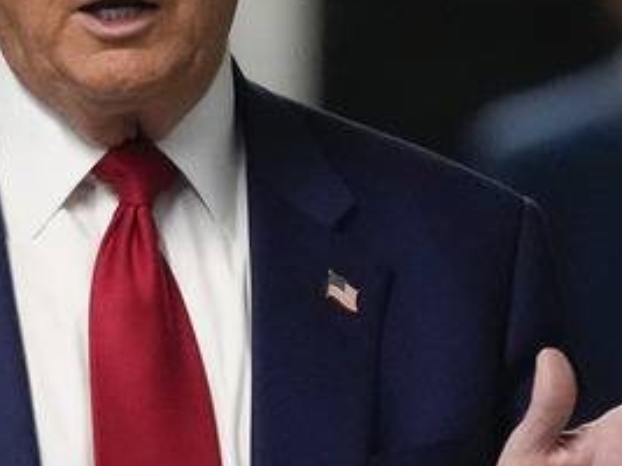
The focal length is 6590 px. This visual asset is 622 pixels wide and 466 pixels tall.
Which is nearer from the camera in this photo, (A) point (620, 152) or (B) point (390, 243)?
(B) point (390, 243)

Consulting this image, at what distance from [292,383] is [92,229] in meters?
0.29

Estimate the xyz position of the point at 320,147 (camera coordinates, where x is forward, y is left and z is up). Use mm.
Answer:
(6226, -9, 80)

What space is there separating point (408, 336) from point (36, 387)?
390mm

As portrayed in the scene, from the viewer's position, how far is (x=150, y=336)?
19.0 feet

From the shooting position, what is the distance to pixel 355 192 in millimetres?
6173

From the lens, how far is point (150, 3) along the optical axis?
586cm

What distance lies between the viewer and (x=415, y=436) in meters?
5.93

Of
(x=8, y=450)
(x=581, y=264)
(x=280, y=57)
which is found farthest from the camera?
(x=280, y=57)

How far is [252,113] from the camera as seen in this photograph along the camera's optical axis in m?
6.23

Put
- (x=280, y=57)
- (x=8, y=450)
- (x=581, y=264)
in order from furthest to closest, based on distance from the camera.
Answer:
(x=280, y=57)
(x=581, y=264)
(x=8, y=450)

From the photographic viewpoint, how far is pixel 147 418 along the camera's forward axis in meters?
5.75

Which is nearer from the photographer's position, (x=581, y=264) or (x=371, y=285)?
(x=371, y=285)

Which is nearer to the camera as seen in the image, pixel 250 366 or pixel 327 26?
pixel 250 366

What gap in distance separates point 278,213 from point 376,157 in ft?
0.88

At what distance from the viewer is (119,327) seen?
5.80 metres

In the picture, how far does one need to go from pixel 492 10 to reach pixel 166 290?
7.62m

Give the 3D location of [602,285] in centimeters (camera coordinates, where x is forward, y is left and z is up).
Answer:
(1112, -49, -9)

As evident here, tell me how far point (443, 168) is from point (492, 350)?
0.28 m

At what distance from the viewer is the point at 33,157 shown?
6.06 m

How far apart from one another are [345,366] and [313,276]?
101 mm

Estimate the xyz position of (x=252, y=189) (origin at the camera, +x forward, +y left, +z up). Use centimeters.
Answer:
(608, 5, 4)

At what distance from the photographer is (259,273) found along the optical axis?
19.5ft
